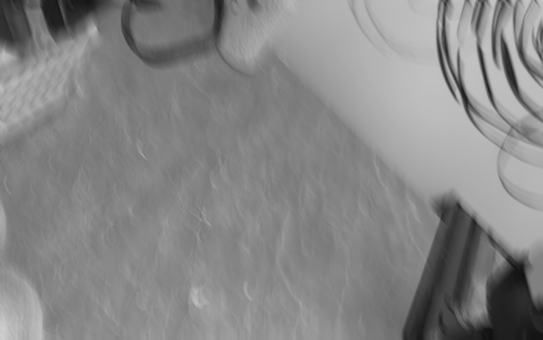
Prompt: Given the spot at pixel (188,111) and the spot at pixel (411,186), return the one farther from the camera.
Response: The spot at pixel (411,186) sits farther back.

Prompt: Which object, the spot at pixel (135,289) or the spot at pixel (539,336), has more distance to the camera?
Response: That's the spot at pixel (539,336).

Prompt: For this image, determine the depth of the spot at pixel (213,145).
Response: I'd say 53 cm.

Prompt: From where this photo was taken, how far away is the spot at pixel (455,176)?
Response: It's roughly 78 cm from the lens.

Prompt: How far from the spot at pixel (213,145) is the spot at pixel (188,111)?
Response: It's about 5 cm.

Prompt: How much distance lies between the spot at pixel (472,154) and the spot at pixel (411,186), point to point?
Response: They're about 9 cm apart.

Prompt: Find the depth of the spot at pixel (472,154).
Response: 76 cm, roughly.

